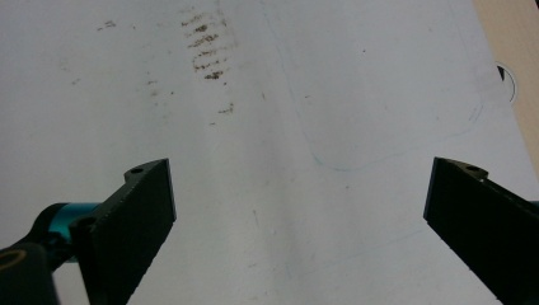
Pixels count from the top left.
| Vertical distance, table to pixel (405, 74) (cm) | 0.0 |
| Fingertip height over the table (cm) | 13.0 |
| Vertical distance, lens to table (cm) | 24.2 |
